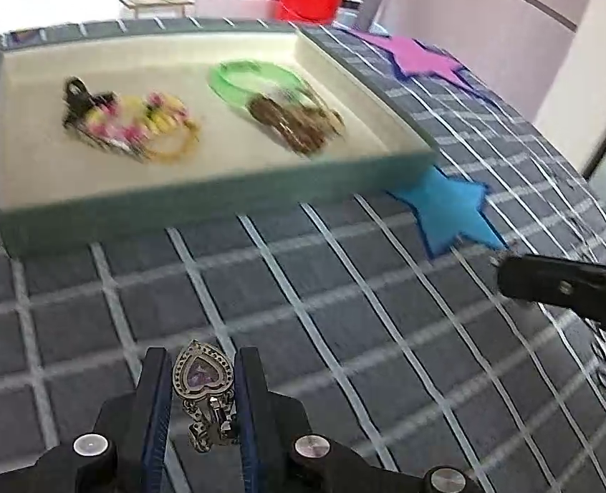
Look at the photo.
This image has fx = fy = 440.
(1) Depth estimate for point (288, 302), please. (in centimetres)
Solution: 22.1cm
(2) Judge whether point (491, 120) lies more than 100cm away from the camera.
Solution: nope
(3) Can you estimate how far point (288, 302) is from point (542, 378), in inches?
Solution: 6.6in
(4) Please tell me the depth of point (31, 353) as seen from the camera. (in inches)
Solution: 6.3in
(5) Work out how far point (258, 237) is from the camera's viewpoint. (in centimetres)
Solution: 24.6cm
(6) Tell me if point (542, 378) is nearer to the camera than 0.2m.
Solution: nope
